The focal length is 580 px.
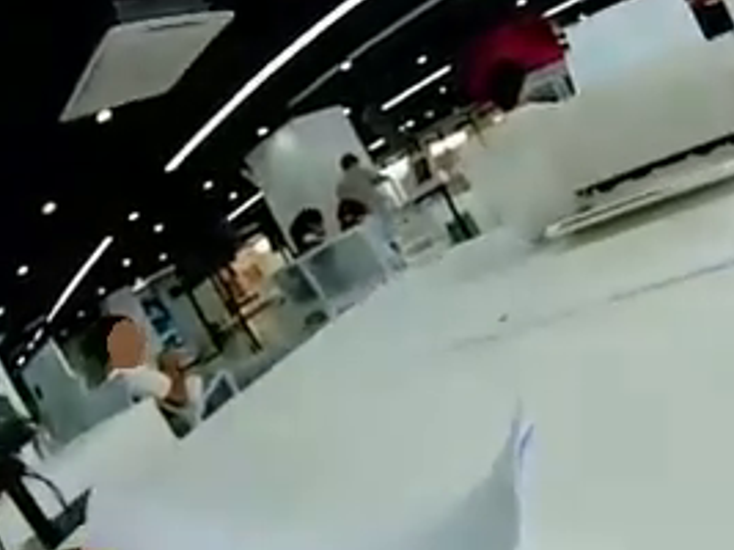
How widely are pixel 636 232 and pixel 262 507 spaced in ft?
1.35

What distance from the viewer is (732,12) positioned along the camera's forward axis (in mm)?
4476

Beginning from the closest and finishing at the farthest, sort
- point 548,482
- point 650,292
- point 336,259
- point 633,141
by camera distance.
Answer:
point 548,482 < point 650,292 < point 633,141 < point 336,259

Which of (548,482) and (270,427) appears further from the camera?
(270,427)

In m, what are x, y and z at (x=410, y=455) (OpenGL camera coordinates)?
(0.023, -0.099, -0.309)

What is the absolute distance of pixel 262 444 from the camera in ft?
1.65

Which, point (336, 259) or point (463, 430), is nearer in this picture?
point (463, 430)

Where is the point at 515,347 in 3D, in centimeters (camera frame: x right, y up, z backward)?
(10.1, -5.0, -38.6)

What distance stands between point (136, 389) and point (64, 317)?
11.134 ft

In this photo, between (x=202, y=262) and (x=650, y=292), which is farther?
(x=202, y=262)

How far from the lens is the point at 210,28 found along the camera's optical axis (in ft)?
10.74

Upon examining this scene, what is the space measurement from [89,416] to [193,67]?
2.64 meters

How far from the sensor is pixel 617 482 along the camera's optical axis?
0.18 m

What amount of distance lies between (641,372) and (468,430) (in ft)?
0.32

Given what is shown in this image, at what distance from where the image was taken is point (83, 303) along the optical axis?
17.698 feet

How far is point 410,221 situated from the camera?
3.70 meters

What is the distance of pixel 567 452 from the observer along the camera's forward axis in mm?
220

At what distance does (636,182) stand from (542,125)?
0.437 ft

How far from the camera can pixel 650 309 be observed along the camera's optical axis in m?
0.32

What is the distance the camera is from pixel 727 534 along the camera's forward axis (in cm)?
12.6

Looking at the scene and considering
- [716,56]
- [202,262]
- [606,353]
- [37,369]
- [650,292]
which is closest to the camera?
[606,353]

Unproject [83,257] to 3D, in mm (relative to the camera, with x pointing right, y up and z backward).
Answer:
(-2837, 261, -5298)

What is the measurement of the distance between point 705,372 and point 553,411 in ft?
0.25
